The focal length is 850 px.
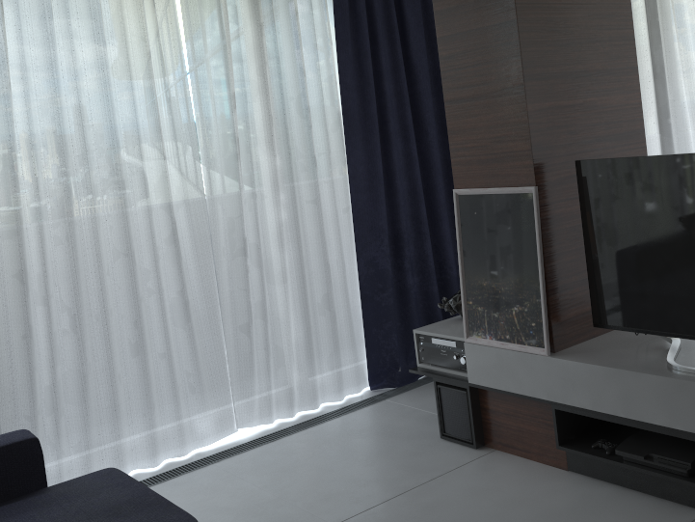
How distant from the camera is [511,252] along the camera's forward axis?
3.63 m

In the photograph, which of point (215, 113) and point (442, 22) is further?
point (215, 113)

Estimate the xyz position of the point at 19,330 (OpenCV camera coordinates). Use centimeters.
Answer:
(-146, 30, 396)

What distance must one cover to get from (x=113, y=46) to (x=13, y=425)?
181 cm

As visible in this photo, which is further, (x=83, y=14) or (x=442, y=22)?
(x=83, y=14)

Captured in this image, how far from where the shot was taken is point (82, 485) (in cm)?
341

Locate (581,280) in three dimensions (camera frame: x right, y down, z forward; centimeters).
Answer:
(101, 8, 365)

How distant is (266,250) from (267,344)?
508 millimetres

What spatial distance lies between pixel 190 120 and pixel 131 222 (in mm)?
598

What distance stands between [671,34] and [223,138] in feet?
8.15

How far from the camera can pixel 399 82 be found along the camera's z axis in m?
5.11

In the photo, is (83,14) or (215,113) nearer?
(83,14)

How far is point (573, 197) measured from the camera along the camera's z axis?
3.60m

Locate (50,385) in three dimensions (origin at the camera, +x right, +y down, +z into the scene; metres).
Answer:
(-1.35, 0.56, 4.06)

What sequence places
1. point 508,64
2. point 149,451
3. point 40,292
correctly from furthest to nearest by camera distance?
point 149,451, point 40,292, point 508,64

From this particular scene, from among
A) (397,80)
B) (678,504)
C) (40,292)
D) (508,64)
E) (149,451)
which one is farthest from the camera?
(397,80)

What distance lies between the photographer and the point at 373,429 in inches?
176

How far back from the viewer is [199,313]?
4494 millimetres

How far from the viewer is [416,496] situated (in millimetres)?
3617

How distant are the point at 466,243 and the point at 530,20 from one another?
1036 mm

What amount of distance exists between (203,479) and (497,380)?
1.45m

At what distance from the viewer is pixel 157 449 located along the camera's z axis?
14.3 ft

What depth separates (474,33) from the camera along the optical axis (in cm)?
357
